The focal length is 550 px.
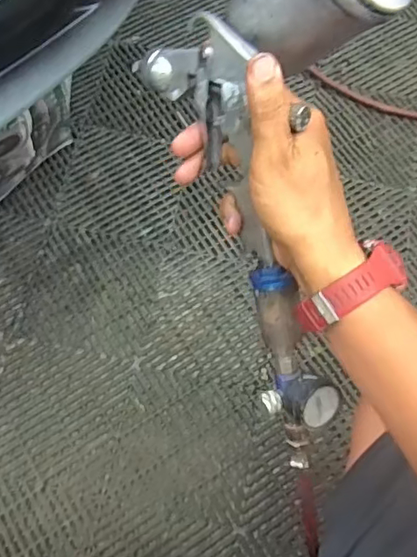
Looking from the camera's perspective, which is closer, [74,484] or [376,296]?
[376,296]

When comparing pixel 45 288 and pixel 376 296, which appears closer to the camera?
pixel 376 296

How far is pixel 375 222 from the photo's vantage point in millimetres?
941

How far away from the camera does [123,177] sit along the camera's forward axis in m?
0.97

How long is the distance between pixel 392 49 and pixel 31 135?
0.72 metres

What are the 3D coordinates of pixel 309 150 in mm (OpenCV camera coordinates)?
(63, -80, 341)

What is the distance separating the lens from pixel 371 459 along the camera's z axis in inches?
21.31

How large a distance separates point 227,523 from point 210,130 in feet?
1.99

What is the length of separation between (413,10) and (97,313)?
85.8 cm

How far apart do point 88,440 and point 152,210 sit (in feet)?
1.29

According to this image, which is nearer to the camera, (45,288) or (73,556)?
(73,556)

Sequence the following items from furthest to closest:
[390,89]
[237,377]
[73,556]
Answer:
[390,89] → [237,377] → [73,556]

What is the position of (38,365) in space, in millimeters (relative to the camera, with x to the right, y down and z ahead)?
(-267, 136, 853)

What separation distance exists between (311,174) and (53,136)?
599mm

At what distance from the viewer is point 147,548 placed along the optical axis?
0.77 meters

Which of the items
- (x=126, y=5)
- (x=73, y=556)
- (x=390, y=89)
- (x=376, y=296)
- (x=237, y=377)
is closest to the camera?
(x=376, y=296)

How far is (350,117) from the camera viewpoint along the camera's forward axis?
1.02 metres

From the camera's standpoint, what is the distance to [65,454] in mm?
807

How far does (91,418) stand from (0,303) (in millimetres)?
240

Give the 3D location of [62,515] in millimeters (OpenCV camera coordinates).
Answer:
(-207, 336, 775)

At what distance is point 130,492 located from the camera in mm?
791

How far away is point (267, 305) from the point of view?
1.350ft

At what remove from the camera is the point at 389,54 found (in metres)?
1.07
